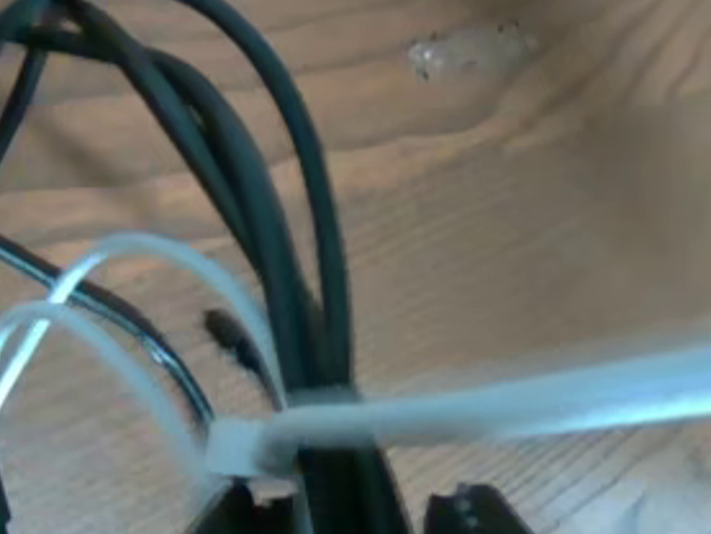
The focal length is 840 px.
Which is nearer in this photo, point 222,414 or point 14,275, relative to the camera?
point 14,275

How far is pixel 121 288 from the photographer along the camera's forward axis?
239 millimetres

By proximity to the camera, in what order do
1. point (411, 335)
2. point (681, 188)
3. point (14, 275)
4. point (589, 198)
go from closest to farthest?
1. point (14, 275)
2. point (411, 335)
3. point (589, 198)
4. point (681, 188)

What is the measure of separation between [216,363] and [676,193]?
11.54 inches

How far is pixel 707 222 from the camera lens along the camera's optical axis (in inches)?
18.32

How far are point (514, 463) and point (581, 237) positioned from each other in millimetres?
110

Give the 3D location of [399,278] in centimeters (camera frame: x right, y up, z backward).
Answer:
(1.6, -0.4, -30.9)

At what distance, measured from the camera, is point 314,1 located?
289 millimetres

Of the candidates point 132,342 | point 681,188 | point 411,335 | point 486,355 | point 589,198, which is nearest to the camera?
point 132,342

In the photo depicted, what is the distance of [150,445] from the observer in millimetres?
243

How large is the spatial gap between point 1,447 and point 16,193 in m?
0.066

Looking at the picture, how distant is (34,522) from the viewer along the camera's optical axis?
0.725 feet

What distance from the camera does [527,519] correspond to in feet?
1.158

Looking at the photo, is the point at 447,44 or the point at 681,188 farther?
the point at 681,188

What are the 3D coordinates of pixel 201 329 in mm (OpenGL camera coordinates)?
(-47, -19, -255)

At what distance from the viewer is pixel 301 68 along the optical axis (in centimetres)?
28.4

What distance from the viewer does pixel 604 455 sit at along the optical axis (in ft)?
1.285

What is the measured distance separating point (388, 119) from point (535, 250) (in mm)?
97

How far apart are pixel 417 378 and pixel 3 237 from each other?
0.158 m

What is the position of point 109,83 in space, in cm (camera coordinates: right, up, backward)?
(-7.1, 5.3, -23.8)

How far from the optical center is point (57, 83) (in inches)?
9.01

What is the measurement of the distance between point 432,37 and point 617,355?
180mm

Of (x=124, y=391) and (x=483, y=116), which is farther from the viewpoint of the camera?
(x=483, y=116)
